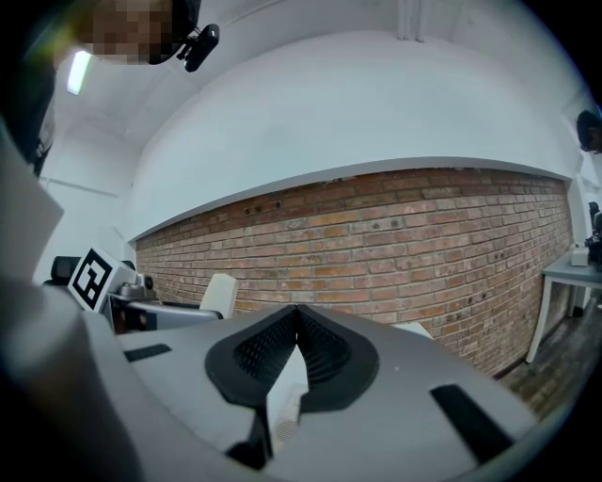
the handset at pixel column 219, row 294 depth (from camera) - 14 centimetres
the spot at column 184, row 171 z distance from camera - 82 centimetres
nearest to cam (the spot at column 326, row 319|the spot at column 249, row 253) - The spot at column 326, row 319
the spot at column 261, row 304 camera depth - 70 centimetres
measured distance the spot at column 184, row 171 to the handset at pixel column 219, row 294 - 115 centimetres
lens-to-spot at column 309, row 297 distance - 63 centimetres
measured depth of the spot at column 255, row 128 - 64 centimetres
